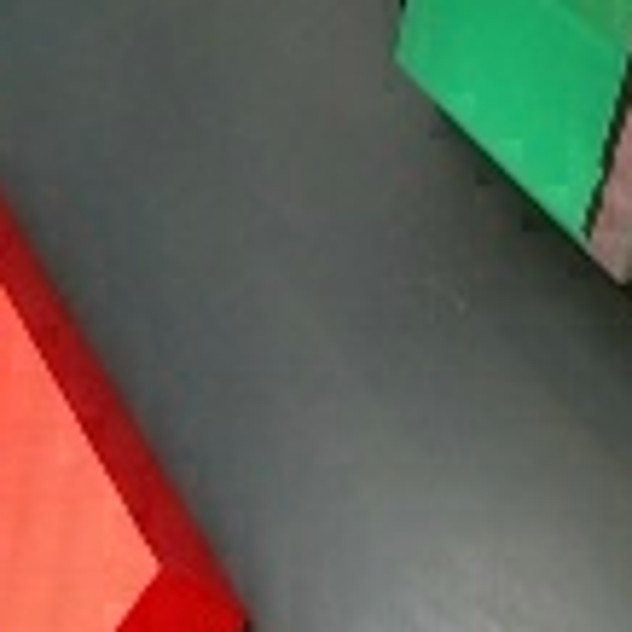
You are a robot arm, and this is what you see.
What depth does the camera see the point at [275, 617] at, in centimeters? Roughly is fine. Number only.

25

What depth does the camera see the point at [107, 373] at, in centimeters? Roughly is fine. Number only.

30

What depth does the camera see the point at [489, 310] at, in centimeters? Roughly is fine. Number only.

26

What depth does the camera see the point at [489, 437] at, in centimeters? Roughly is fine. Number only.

25

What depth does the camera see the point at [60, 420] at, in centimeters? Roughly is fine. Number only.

23

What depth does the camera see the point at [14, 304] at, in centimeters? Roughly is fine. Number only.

26

